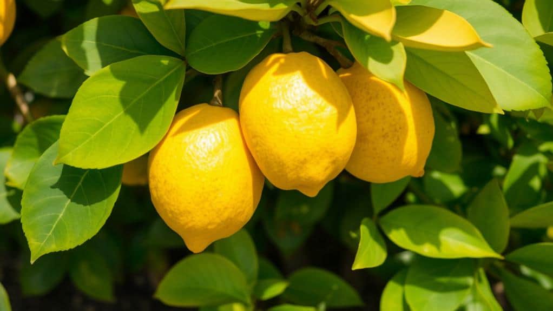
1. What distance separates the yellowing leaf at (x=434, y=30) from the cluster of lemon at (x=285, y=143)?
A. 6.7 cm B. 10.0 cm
B
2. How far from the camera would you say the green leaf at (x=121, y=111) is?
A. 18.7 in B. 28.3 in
A
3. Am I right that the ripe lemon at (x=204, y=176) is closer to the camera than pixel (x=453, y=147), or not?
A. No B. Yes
B
